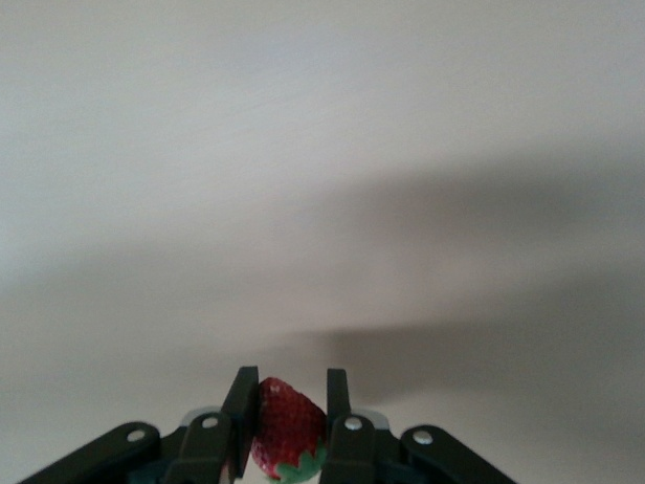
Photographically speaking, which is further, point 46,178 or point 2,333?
point 2,333

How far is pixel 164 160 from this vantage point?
0.195 m

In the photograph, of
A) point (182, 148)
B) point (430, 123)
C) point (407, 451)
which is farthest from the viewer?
point (182, 148)

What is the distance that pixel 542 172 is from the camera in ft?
0.548

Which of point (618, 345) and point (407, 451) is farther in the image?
point (618, 345)

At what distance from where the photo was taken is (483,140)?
0.554 feet

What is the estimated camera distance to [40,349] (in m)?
0.234

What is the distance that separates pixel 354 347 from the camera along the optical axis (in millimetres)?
198

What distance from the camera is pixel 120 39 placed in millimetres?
186

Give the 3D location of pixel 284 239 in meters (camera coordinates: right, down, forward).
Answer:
(-0.018, -0.001, 0.193)

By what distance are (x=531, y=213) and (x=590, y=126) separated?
4.0 centimetres

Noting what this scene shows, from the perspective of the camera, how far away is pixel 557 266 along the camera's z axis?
0.174 meters

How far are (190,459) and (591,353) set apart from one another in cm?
17.2

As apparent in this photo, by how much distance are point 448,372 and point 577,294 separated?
66mm

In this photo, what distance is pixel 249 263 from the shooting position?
19.9cm

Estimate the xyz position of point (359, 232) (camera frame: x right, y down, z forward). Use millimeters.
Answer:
(17, -5, 186)

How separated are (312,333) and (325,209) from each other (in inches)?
2.46

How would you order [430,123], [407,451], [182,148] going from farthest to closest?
[182,148] > [430,123] > [407,451]

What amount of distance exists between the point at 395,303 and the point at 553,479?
0.381 feet

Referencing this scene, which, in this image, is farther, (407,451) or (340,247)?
(340,247)

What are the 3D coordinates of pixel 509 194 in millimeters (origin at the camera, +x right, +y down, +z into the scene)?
(79, -20, 171)

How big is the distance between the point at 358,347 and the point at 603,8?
0.171 meters

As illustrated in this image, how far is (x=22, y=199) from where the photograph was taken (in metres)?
0.214
